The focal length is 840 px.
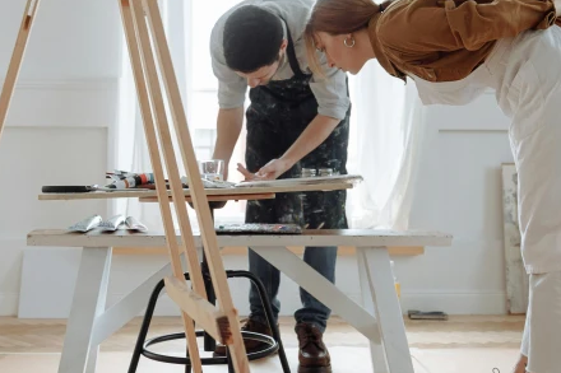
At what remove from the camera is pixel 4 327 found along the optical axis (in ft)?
10.8

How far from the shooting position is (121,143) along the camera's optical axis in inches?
143

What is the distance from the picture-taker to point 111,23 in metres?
3.69

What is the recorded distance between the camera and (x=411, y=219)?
3.74 meters

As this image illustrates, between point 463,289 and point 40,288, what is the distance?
6.03 ft

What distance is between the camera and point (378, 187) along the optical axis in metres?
3.67

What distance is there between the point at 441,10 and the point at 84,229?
3.70 ft

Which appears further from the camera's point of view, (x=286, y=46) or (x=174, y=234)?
(x=286, y=46)

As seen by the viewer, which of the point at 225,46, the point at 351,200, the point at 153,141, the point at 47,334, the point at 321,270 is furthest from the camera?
the point at 351,200

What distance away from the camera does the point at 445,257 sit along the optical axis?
12.3 ft

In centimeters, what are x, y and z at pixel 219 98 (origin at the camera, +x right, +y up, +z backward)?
(-19, 28, -264)

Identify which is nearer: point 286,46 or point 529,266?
point 529,266

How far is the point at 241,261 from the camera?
12.0 ft

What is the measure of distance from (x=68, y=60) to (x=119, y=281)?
996 mm

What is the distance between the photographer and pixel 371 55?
1861 mm

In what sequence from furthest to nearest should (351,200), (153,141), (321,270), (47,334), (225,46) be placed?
(351,200) > (47,334) > (321,270) > (225,46) > (153,141)

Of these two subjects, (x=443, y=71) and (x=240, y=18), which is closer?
(x=443, y=71)

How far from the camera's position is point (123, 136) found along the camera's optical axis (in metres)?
3.64

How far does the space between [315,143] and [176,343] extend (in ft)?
3.20

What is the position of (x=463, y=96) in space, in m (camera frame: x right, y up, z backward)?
(0.40, 0.20, -1.83)

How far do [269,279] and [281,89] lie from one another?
1.97ft

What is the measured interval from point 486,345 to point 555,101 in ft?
5.05

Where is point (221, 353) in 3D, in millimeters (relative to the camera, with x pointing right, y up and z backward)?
(-148, -417, -2110)
